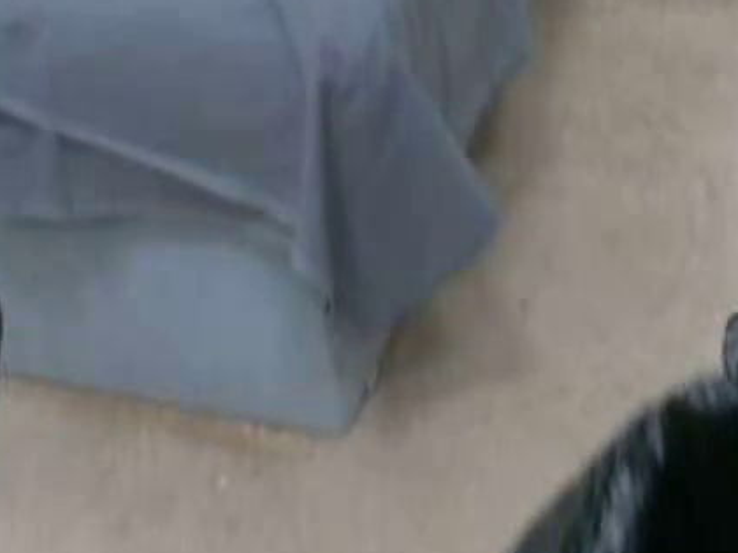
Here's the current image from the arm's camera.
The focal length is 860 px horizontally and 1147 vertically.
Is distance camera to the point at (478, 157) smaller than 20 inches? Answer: no
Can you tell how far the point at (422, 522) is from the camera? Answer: 26.9 inches
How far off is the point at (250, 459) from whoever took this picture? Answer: 29.9 inches
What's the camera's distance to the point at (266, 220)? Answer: 25.6 inches
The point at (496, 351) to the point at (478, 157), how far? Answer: 10.1 inches
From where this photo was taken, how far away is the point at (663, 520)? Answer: 13.4 inches
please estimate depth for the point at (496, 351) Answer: 31.4 inches
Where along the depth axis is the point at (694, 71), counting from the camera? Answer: 41.1 inches
